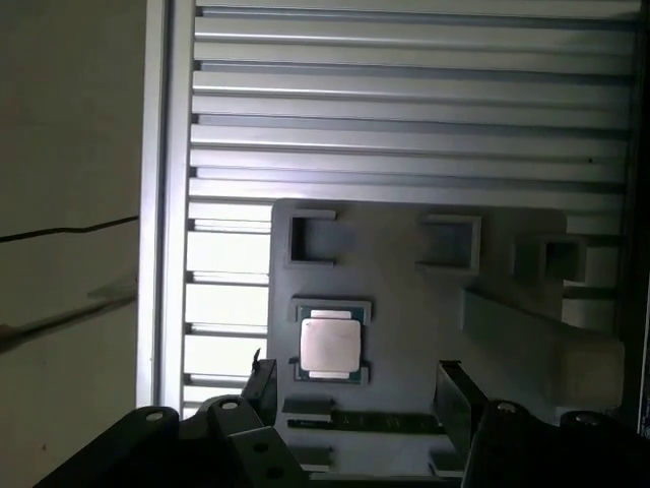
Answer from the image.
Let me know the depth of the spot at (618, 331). 29.4 cm
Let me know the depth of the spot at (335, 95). 29.8 cm
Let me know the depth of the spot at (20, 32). 113.5 cm
